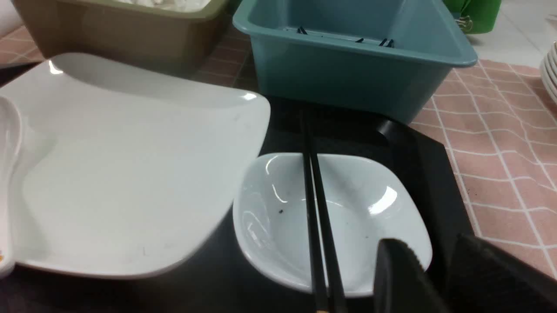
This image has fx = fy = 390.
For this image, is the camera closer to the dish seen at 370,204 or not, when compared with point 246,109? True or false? True
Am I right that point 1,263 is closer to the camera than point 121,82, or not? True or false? True
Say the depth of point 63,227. ~27.2 centimeters
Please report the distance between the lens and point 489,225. ~32.4 centimeters
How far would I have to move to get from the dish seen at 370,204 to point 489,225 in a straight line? ~10.3 centimeters
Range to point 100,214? ~28.5 centimeters
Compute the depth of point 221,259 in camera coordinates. ~26.7 centimeters
